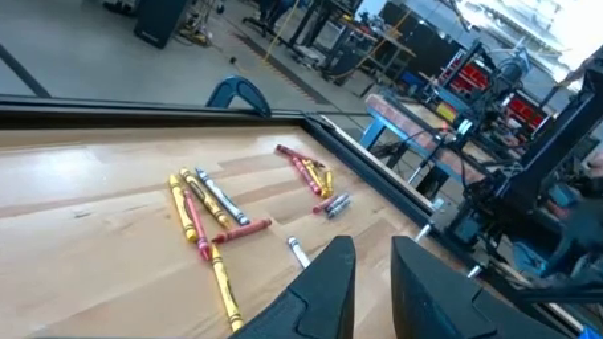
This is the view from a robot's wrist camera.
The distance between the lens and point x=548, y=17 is 408cm.
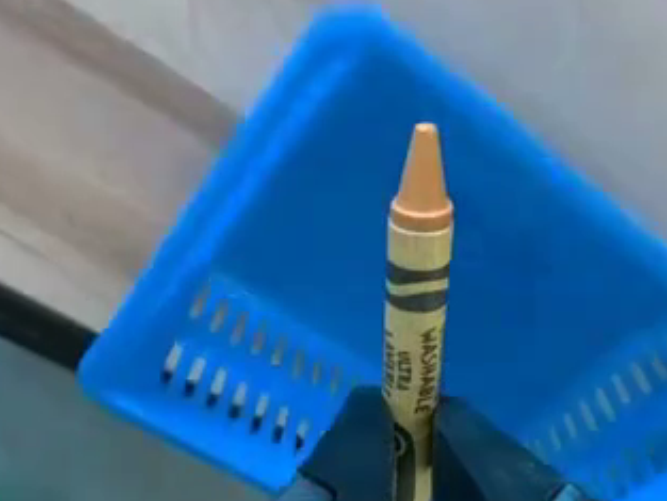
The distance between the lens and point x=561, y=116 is 18cm.
